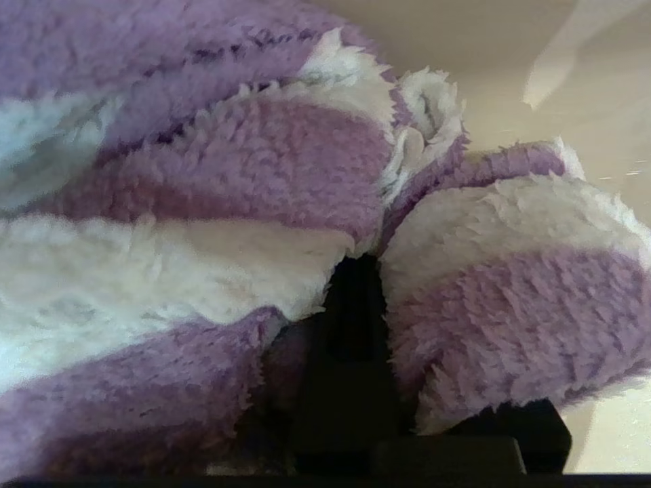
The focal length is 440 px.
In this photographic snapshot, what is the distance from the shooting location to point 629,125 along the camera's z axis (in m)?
0.139

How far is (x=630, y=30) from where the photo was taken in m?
0.130

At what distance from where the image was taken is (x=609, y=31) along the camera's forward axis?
0.132 metres

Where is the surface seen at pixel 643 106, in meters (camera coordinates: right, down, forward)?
(0.104, -0.045, 0.137)

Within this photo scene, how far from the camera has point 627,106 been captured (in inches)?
5.42

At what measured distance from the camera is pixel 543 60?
0.448 feet

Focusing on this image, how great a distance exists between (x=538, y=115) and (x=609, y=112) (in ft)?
0.077

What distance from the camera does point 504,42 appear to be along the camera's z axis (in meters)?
0.135

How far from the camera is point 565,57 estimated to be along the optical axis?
136 millimetres

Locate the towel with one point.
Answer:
(193, 224)

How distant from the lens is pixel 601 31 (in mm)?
132

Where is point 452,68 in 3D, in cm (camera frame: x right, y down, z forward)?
(4.0, -5.6, 13.8)
